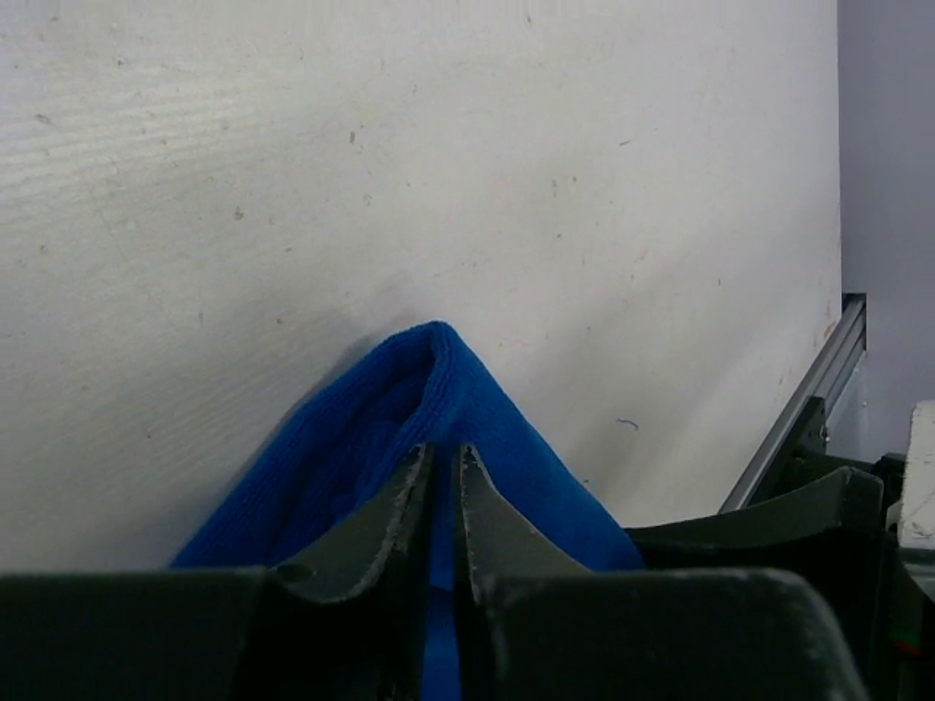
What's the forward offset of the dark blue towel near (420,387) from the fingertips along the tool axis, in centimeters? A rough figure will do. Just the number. 3
